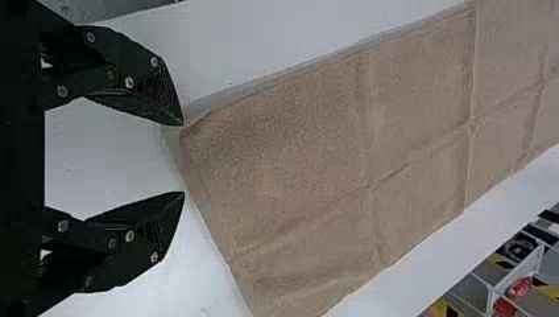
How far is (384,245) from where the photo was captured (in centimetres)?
41.5

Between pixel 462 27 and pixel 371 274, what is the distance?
35.3 cm

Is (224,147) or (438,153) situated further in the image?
(438,153)

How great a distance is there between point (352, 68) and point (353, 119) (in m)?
0.055

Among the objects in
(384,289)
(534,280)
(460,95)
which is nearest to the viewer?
(460,95)

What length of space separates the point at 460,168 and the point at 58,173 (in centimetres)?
50.9

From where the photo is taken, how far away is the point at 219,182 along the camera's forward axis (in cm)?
26.2

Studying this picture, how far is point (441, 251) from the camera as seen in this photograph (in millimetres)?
520

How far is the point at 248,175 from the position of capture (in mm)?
274

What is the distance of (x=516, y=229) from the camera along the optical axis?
0.655 metres

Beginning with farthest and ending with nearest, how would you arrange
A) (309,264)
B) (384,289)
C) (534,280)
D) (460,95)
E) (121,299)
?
(534,280) → (384,289) → (460,95) → (309,264) → (121,299)

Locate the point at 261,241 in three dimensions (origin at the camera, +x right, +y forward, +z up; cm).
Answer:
(-2.4, 30.6, -8.9)

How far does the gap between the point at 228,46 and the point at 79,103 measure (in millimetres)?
117

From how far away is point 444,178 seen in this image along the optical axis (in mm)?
440

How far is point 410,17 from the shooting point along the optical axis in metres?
0.315

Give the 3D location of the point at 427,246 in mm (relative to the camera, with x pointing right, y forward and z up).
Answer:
(248, 491, -153)

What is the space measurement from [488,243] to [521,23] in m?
0.439

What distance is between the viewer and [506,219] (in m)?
0.617

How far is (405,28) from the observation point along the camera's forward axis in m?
0.316

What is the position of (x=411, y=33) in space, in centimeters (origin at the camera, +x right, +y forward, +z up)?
(14.2, 31.6, 13.7)

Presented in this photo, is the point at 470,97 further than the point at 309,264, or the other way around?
the point at 470,97

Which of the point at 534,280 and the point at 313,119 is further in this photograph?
the point at 534,280

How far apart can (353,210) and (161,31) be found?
0.283m
